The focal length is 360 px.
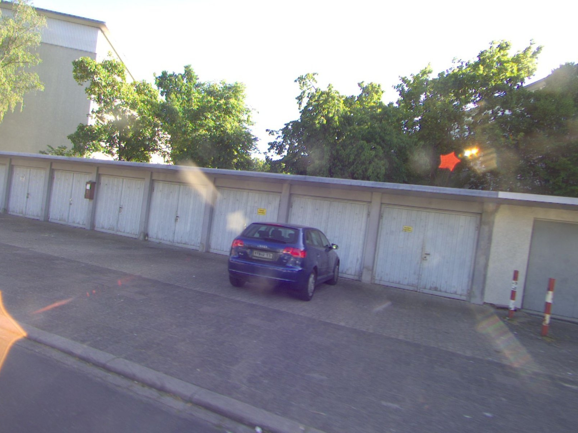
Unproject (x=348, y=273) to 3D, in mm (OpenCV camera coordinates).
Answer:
(1766, 1642, 10667)

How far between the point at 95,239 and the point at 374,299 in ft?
32.7

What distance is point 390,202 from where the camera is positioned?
10.3m

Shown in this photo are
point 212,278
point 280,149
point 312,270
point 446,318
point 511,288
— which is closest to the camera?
point 312,270

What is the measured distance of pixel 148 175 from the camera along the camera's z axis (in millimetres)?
13383

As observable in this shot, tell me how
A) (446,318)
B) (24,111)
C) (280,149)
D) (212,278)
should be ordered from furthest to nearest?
(24,111) → (280,149) → (212,278) → (446,318)

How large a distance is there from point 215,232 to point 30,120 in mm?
29045

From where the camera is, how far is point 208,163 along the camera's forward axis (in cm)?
2255

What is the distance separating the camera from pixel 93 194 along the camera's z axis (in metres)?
14.4

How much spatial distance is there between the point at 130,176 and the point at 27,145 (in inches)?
975

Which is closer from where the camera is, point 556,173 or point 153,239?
point 153,239

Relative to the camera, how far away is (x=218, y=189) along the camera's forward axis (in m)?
12.5

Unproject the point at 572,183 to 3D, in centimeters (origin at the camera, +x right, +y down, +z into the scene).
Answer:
(1846, -206, 2389)

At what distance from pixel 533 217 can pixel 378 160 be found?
38.6 feet

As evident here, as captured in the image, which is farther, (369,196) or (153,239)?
(153,239)

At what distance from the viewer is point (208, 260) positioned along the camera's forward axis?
1101 cm

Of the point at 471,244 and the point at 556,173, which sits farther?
the point at 556,173

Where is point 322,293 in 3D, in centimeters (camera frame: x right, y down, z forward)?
(75, 171, 818)

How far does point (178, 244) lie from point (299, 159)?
36.4ft

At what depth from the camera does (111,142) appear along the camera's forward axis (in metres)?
21.3

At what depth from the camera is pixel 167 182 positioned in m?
13.2

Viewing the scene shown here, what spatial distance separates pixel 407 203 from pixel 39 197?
1563cm

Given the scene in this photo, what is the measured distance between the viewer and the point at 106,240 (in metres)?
12.4
